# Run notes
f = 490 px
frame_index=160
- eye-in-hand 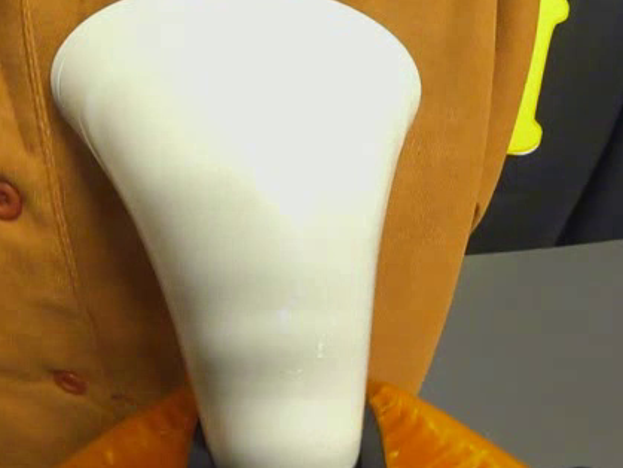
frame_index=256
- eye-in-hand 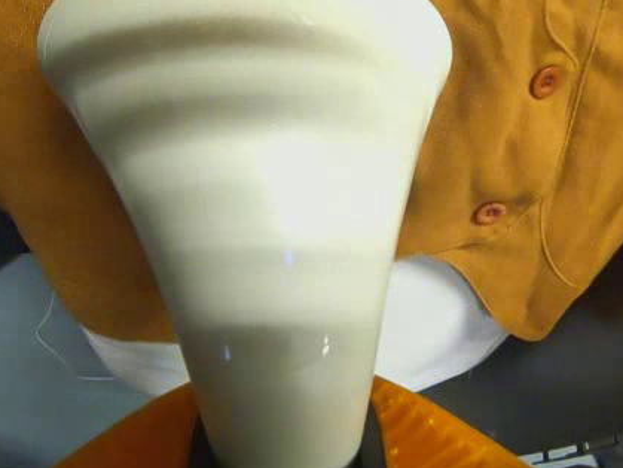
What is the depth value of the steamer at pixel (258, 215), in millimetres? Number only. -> 97
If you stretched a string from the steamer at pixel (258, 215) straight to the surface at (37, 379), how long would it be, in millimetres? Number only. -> 1259
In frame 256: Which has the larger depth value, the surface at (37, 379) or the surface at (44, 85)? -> surface at (37, 379)
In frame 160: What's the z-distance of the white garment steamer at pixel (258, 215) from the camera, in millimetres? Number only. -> 96
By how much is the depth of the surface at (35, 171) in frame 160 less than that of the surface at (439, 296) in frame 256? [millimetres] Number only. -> 127
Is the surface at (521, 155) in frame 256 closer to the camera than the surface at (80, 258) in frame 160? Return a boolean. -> false
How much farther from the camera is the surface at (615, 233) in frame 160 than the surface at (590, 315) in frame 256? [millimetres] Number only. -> 667
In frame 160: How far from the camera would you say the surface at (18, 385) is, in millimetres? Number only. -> 174
